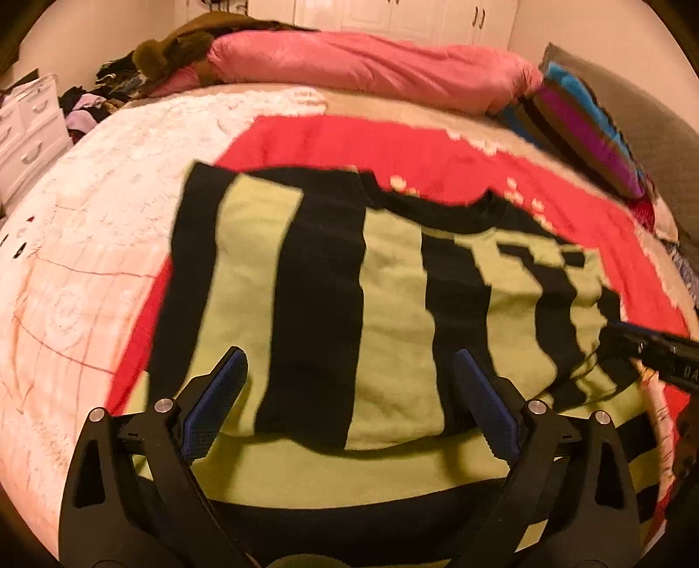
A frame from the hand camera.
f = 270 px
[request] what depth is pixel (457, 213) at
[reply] 9.2 in
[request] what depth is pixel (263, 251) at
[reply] 4.9 in
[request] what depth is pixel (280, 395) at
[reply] 4.4 in
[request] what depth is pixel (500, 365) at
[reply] 5.1 in
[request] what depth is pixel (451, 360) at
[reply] 4.9 in
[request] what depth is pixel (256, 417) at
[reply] 4.1 in
